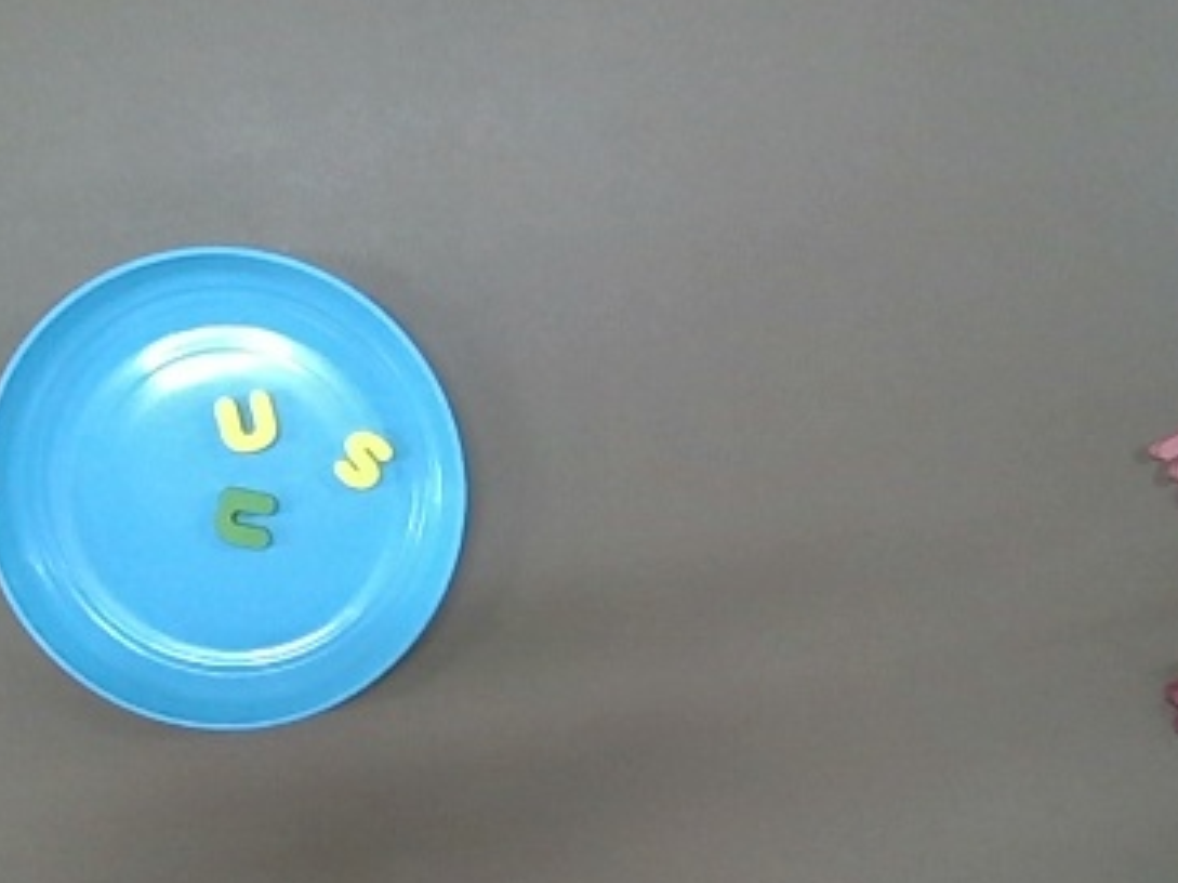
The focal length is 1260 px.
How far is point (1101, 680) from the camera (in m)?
0.567
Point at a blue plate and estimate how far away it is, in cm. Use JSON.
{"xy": [222, 449], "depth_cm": 52.5}
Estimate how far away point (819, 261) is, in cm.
53.2
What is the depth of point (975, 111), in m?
0.525
